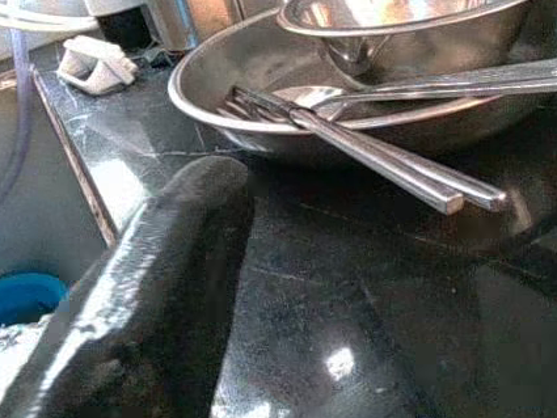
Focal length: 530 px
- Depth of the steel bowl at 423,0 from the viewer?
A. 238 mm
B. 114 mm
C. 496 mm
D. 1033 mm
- A
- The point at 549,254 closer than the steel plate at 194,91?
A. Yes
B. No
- A
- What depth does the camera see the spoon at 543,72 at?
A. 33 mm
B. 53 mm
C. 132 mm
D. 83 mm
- C
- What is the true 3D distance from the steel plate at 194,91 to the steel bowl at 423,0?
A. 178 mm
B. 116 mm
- B
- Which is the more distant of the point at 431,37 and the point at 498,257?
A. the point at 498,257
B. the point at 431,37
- B
